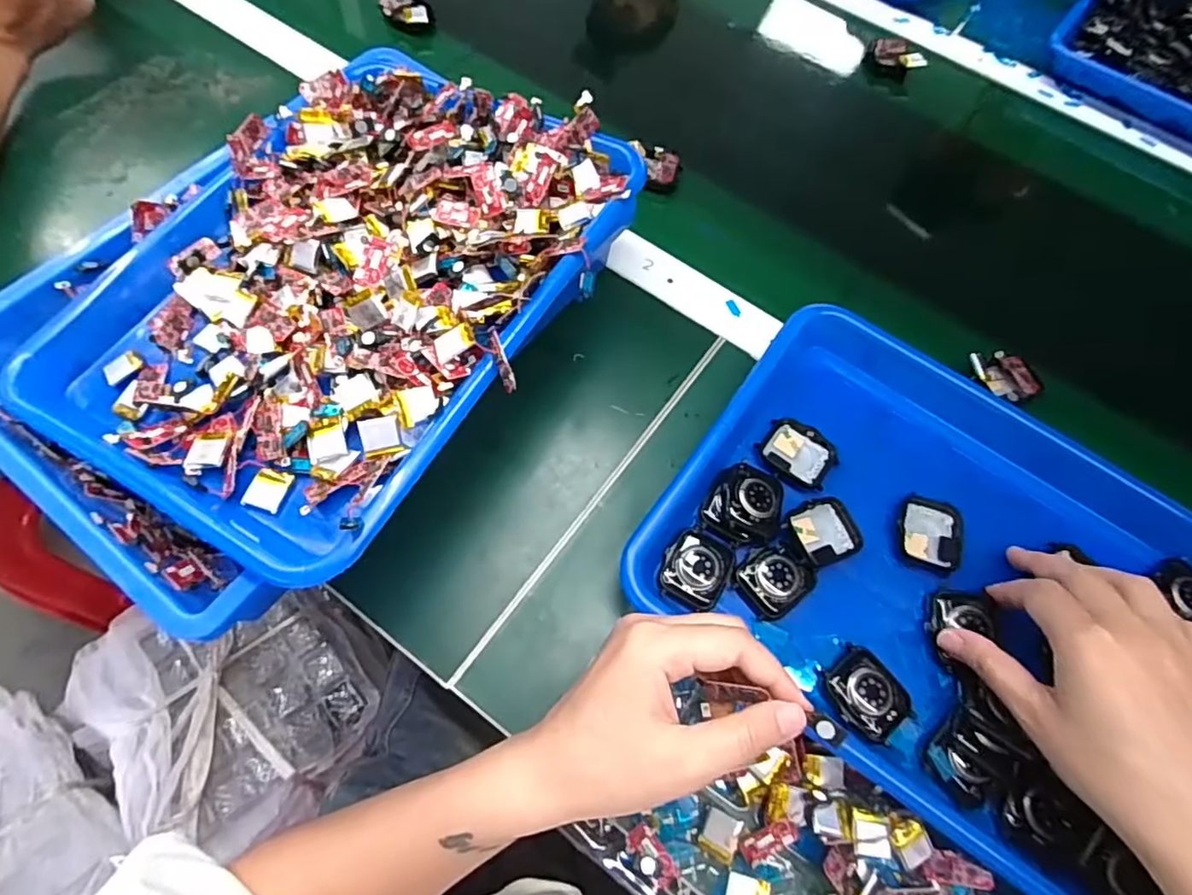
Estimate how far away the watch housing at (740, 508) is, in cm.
36.7
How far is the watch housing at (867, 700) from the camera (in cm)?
33.3
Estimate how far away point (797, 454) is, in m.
0.388
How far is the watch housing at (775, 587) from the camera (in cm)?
35.3
